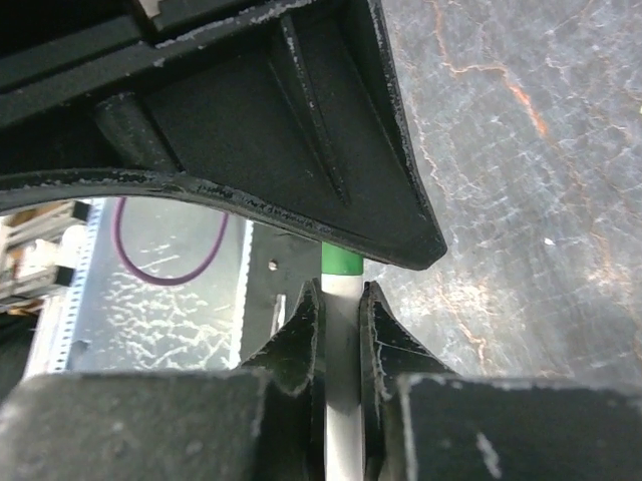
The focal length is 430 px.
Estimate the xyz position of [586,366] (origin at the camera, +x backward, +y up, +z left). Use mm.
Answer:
(-242, -74, -156)

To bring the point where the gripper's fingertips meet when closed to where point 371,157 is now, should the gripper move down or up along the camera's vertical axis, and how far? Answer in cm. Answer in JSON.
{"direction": "up", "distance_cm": 3.9}

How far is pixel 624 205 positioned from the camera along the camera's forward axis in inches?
9.99

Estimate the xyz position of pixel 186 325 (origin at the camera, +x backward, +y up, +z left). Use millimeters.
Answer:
(-481, -92, 145)

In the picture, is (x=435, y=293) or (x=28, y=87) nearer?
(x=28, y=87)

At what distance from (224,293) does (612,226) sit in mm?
352

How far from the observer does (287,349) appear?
89 mm

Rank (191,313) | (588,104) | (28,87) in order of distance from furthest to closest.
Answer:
(191,313), (588,104), (28,87)

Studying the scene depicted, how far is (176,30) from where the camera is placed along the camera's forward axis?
8.3 centimetres

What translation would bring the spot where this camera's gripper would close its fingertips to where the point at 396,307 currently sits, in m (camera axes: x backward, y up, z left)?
(-0.183, -0.034, -0.050)

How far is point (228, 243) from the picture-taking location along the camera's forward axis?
479 millimetres

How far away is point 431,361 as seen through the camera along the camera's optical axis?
0.266 ft

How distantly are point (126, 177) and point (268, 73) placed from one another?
0.127ft

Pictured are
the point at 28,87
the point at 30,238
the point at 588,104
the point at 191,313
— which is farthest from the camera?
the point at 30,238

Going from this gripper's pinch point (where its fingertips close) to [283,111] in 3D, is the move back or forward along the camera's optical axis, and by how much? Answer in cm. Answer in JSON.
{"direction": "back", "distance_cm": 4.7}

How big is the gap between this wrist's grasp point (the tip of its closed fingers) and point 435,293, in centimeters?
18.4

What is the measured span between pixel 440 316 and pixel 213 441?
29.5cm

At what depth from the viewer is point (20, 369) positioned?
73.3 cm

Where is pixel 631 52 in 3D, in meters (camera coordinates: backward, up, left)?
(-0.277, 0.128, -0.210)

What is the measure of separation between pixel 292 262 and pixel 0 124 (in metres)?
0.338

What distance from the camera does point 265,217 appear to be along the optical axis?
10.4cm

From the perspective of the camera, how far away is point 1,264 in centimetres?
83.2

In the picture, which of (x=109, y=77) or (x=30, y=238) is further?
(x=30, y=238)

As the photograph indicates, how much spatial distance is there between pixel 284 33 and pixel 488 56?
0.313m

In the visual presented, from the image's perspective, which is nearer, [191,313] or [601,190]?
[601,190]

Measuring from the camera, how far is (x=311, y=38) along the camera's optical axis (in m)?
0.102

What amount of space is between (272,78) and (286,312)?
31.4 cm
